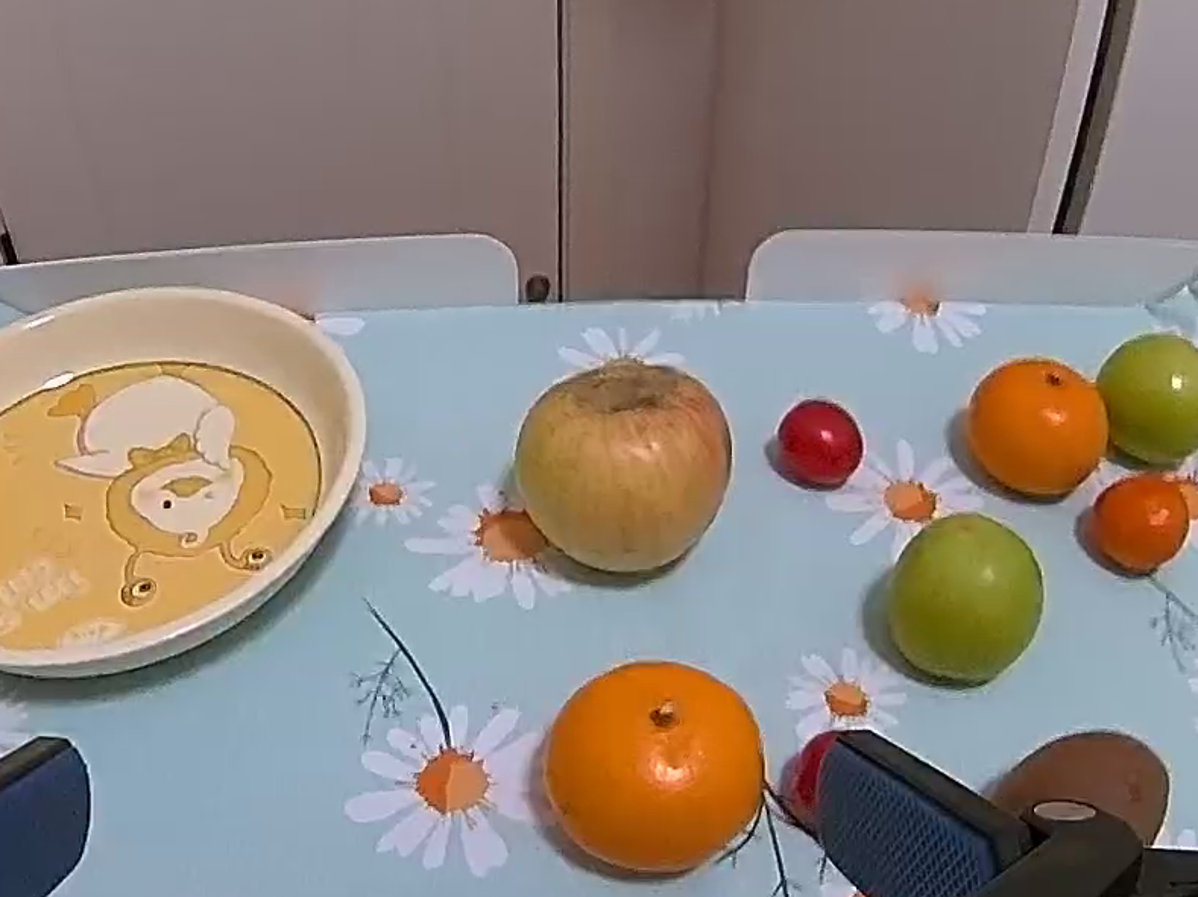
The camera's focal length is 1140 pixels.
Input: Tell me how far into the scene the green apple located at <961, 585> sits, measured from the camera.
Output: about 0.335 meters
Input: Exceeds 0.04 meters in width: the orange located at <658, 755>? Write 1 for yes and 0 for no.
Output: 1
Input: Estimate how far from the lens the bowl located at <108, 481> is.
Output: about 0.438 meters
